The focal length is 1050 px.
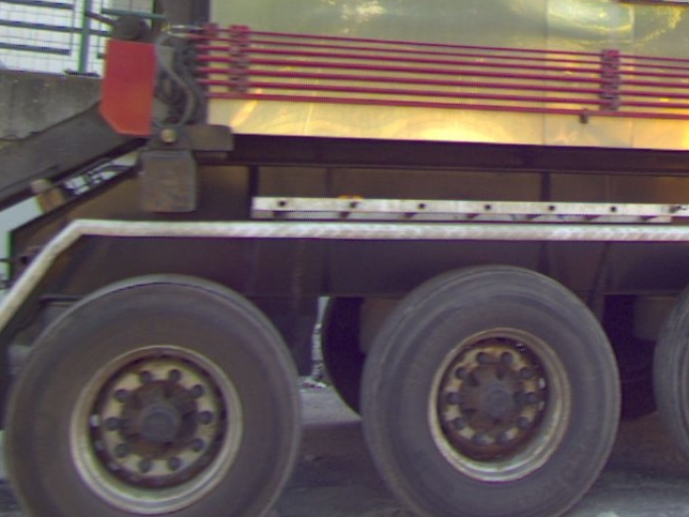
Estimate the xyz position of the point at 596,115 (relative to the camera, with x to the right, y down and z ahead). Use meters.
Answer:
(1.08, -0.59, 4.41)

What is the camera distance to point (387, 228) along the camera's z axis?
162 inches

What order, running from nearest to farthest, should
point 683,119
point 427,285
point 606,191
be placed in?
point 427,285 → point 683,119 → point 606,191

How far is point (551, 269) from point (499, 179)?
18.1 inches

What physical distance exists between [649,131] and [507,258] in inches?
33.8

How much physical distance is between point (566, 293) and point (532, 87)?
849mm

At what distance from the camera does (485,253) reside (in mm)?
4710

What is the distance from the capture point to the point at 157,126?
402 cm

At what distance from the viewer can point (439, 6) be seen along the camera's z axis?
428 centimetres

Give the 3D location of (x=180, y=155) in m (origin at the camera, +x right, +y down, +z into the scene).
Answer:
(-0.58, -0.36, 3.95)

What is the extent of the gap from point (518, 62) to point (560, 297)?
0.96m

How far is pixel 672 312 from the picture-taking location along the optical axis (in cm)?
439

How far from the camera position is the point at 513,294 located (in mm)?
4226

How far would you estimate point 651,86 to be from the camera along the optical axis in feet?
14.4

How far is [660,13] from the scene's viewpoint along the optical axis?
4425mm

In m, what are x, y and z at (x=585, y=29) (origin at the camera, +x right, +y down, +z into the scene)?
(1.03, -0.94, 4.38)

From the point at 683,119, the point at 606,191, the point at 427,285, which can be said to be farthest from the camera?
the point at 606,191

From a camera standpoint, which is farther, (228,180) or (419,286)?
(228,180)

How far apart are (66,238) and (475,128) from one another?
5.39 feet

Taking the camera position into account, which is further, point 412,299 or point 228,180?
point 228,180

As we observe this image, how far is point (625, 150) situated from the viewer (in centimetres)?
497

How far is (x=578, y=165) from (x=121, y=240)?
2093 mm

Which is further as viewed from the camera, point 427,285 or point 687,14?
point 687,14
